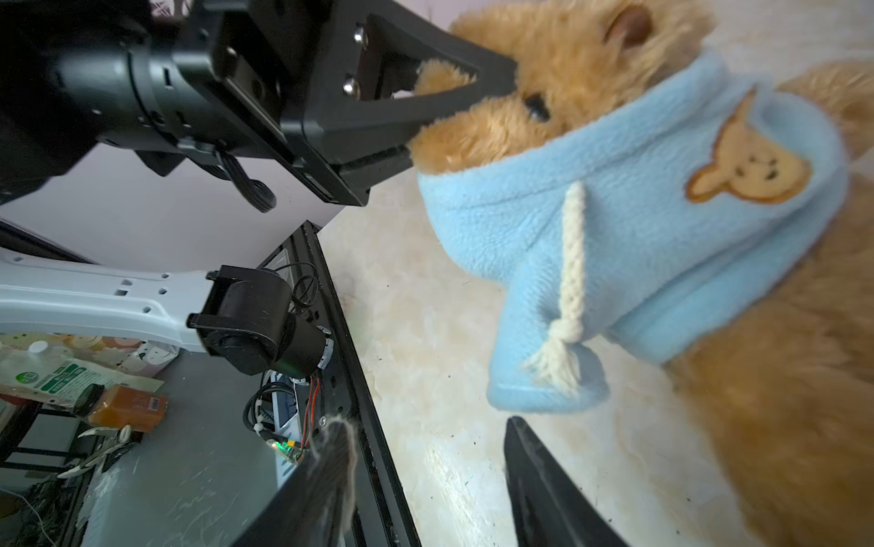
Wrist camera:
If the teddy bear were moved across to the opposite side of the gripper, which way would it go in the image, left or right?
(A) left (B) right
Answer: (A) left
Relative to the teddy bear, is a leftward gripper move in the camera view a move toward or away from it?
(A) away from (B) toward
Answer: (A) away from
